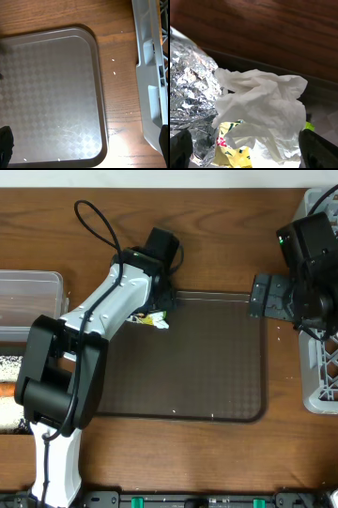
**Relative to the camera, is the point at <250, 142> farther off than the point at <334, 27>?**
No.

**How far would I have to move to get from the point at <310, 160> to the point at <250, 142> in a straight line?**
3.5 cm.

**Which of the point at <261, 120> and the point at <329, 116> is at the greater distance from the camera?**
The point at <329, 116>.

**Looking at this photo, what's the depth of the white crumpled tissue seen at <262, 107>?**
8.4 cm.

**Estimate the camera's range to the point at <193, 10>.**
10.5 cm.

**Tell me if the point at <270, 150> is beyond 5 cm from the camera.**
Yes.

